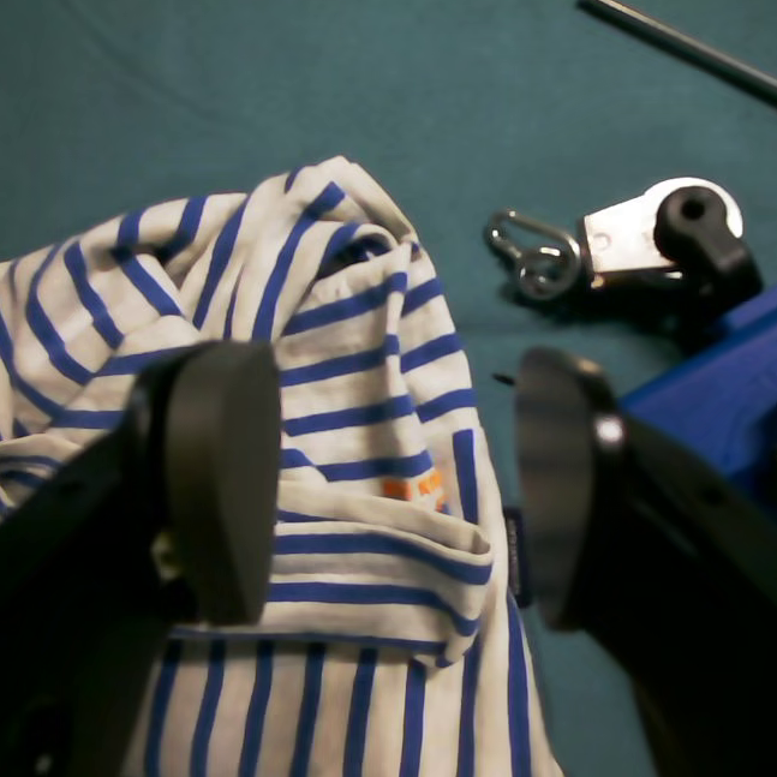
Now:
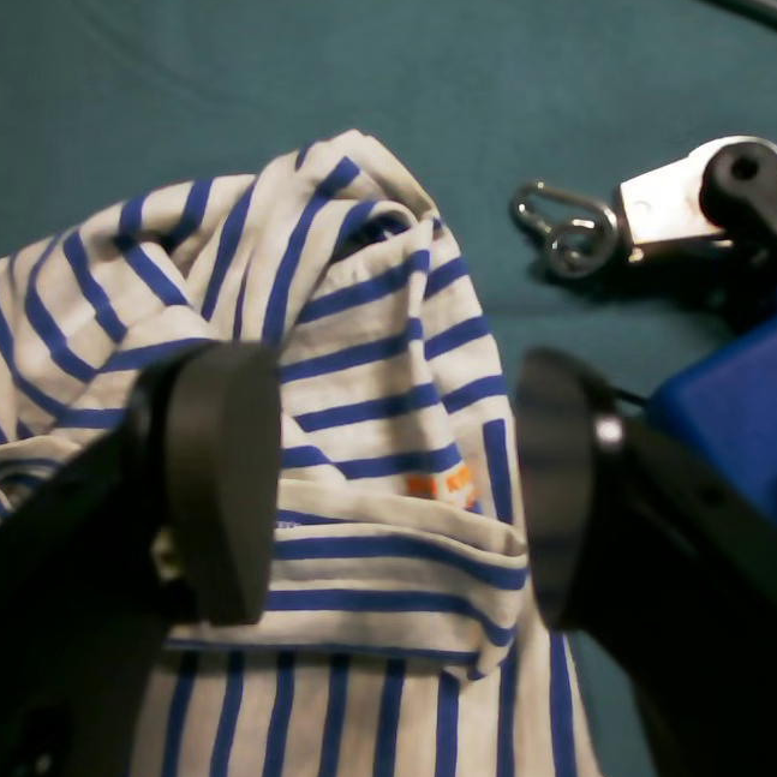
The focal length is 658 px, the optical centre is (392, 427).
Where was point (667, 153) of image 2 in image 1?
[626, 190]
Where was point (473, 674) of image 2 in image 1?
[441, 662]
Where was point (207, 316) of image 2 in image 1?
[198, 325]
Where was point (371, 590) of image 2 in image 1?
[349, 583]
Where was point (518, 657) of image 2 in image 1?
[481, 647]
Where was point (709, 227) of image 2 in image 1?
[662, 260]
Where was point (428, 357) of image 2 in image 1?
[403, 370]
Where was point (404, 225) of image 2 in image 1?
[384, 247]
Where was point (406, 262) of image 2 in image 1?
[385, 282]
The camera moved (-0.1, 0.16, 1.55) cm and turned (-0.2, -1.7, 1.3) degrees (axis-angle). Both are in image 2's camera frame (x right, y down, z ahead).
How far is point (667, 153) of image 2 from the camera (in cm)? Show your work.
Match in image 1: (626, 190)
Lens distortion: small
With the camera's turn undone = (626, 190) rotated by (0.2, 1.7, -1.3) degrees = (643, 179)
Disparity in y = 179 - 153 = 26 px
Pixels from centre = 179 - 427 = -248 px
Depth = (focal length × move down - pixels from centre × move ahead) / disparity = (658 × 0.16 - (-248) × 1.55) / 26 = (105.28 - (-384.4)) / 26 = 489.68 / 26 = 18.8 cm
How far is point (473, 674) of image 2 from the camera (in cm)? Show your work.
Match in image 1: (441, 662)
Lens distortion: small
With the camera's turn undone = (441, 662) rotated by (0.2, 1.7, -1.3) degrees = (466, 659)
Disparity in y = 659 - 674 = -15 px
Pixels from centre = 659 - 427 = 232 px
Depth = (focal length × move down - pixels from centre × move ahead) / disparity = (658 × 0.16 - 232 × 1.55) / (-15) = (105.28 - 359.6) / (-15) = -254.32 / (-15) = 17.0 cm
